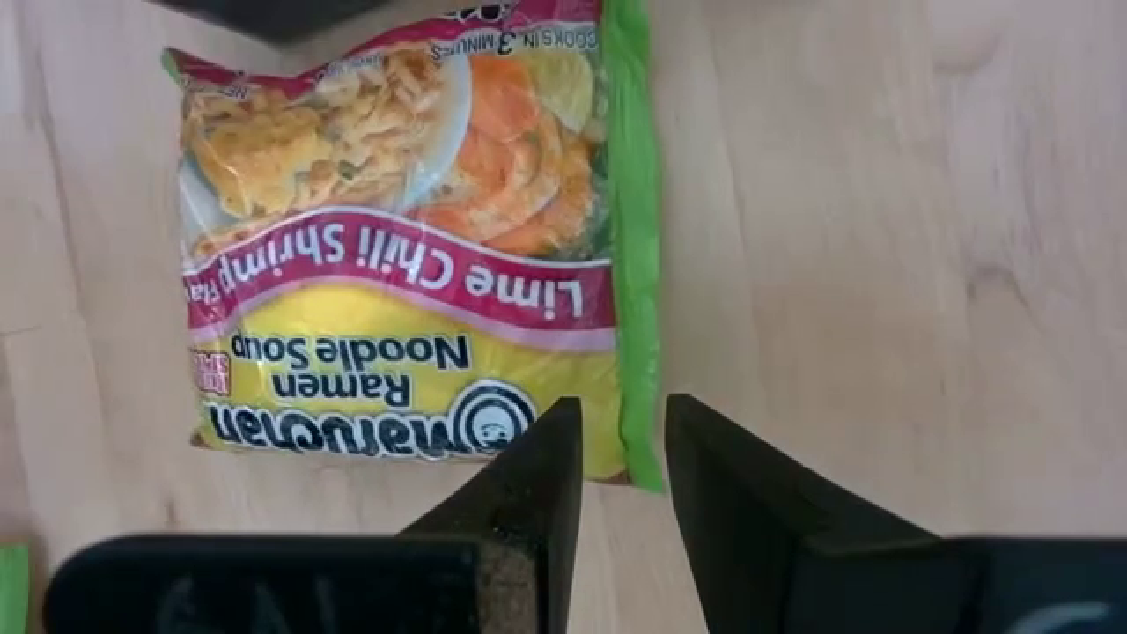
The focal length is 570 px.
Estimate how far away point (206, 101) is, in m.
0.15
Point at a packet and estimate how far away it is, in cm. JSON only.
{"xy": [412, 240], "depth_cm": 13.2}
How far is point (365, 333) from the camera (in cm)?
13.7
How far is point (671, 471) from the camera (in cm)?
10.1
